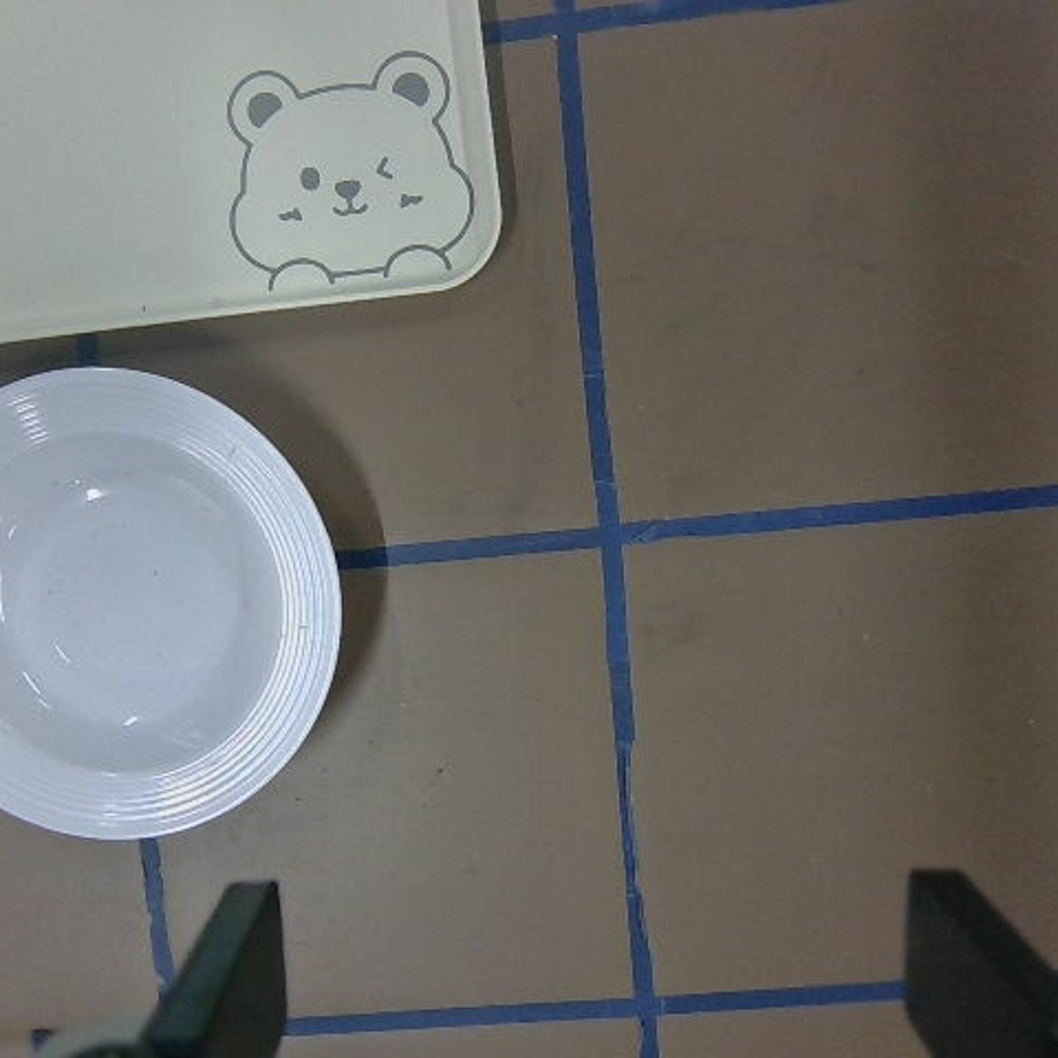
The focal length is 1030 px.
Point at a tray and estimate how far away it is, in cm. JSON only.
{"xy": [29, 170], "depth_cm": 49.1}
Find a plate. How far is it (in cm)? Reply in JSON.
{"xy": [106, 589], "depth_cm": 50.5}
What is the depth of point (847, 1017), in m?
0.510
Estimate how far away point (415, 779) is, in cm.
51.1
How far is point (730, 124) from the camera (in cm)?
47.4
